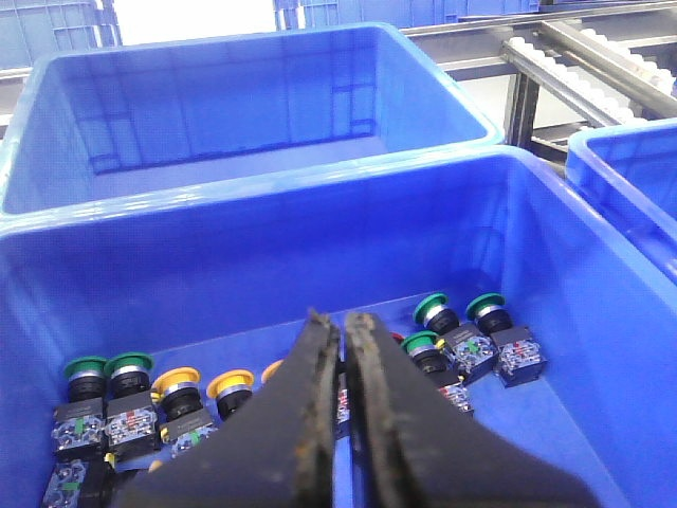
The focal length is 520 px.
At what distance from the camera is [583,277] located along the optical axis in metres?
0.380

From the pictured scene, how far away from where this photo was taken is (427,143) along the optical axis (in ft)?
1.945

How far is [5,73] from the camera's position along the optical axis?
91.7 centimetres

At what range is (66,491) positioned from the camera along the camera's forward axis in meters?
0.356

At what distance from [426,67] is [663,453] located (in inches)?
16.35

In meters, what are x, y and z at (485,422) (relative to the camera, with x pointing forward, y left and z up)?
(0.424, -0.118, -0.156)

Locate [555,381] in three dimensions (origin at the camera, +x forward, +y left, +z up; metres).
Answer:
(0.440, -0.182, -0.127)

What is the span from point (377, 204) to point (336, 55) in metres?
0.325

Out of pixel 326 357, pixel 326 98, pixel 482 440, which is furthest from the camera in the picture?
pixel 326 98

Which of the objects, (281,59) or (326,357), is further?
(281,59)

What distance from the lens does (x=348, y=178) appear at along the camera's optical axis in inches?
16.31

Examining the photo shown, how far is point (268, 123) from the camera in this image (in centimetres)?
71.8

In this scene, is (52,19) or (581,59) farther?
(52,19)

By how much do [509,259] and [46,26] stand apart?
1207 mm

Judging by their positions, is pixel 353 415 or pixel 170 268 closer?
pixel 353 415

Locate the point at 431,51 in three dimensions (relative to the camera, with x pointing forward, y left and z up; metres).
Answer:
(1.095, -0.193, 0.376)

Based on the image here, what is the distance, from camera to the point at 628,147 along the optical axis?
0.473 m

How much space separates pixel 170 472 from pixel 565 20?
50.85 inches

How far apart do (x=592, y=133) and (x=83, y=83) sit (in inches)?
22.09

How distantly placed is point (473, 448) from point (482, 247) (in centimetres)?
45.1

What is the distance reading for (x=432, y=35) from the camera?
1079 millimetres

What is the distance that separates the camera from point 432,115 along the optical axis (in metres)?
0.569

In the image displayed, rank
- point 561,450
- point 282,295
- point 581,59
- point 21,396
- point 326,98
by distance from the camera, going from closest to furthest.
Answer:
point 21,396
point 561,450
point 282,295
point 326,98
point 581,59
